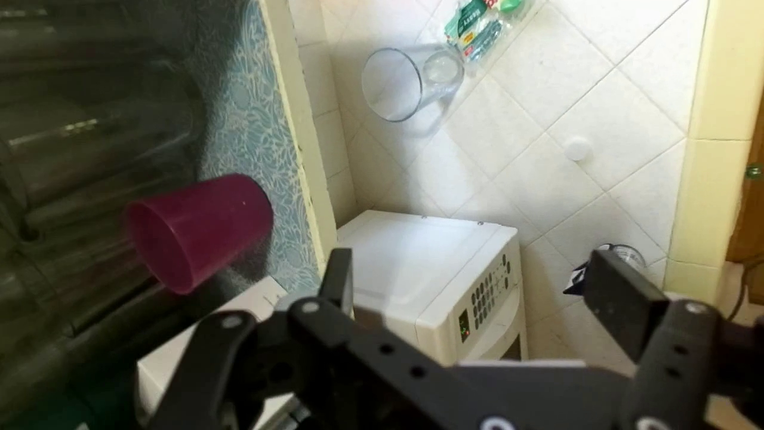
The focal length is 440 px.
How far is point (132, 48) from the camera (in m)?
0.308
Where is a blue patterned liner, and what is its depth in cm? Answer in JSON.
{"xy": [242, 113], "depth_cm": 32.6}
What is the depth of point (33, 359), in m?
0.419
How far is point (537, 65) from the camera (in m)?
0.538
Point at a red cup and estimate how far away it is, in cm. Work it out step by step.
Position in the image: (206, 229)
Edges: (191, 185), (214, 275)
Span in pixels = √((214 - 191)² + (275 - 185)²) = 93 px
Real span ≈ 6.8 cm
Depth = focal length · real span / span in pixels = 440 · 6.8 / 93 = 32.2 cm
